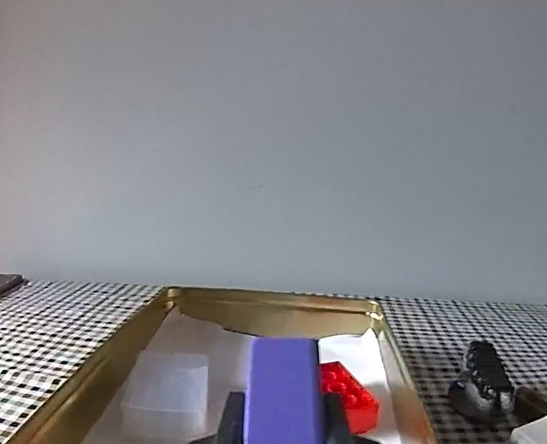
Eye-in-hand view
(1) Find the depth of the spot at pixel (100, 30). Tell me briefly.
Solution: About 20.1 inches.
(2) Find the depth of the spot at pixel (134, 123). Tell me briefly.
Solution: About 20.8 inches.
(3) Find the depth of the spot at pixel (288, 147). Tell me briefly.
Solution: About 20.7 inches.
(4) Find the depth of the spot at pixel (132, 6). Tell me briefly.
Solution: About 19.9 inches.
